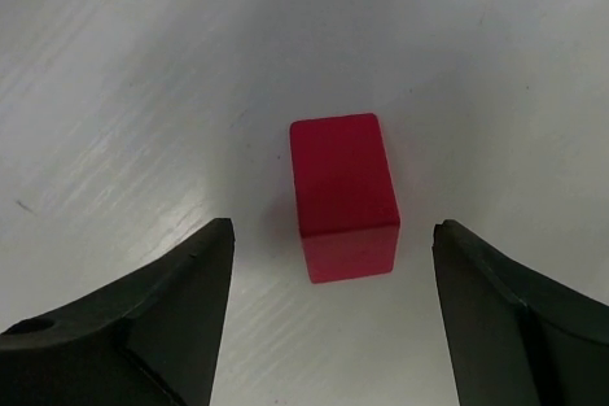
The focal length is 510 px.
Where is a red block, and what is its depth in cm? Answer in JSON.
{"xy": [347, 208], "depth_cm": 15.1}
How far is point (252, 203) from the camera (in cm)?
17.3
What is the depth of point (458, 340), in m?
0.122
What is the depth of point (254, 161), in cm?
17.0
